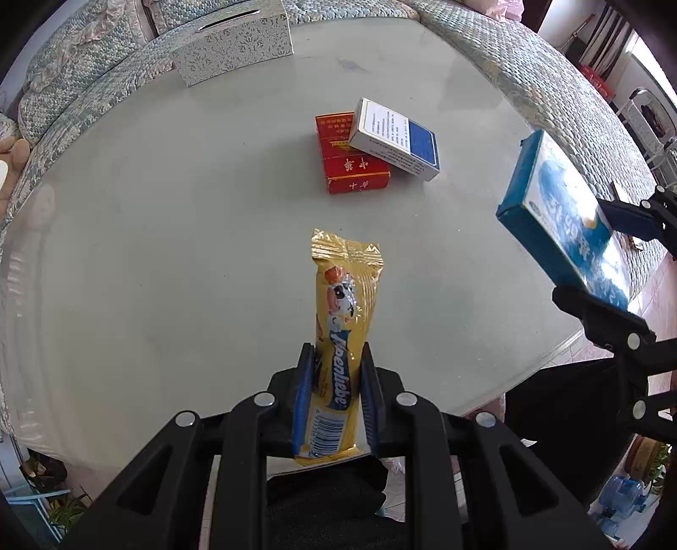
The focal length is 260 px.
nearer the camera? the white box at pixel (395, 138) or the yellow snack wrapper at pixel (344, 321)
1: the yellow snack wrapper
2: the white box
1
Which one's nearer, the desk at pixel (169, 220) or the point at (311, 369)?
1: the point at (311, 369)
2: the desk at pixel (169, 220)
1
depth from camera for the red pack at pixel (353, 169)
1: 21.2 centimeters
2: 13.9 centimeters
3: 6.0 centimeters
4: 9.1 centimeters
1
How much distance lies between the red pack at pixel (353, 169) and the white box at pixel (395, 138), point to point?
1: 9.8 centimeters
2: 4.8 centimeters
3: 41.7 centimeters
4: 20.3 centimeters
2
Distance between the desk at pixel (169, 220) and the yellow snack wrapper at pixel (344, 321) please
1: 39.6 centimeters
2: 24.2 centimeters
3: 14.8 centimeters
2
Range to the point at (313, 480)?
1: 14.8 centimeters
2: 31.1 centimeters
2
How far does the camera sit from the point at (221, 150)?
1: 25.1 centimeters
2: 41.6 centimeters
1
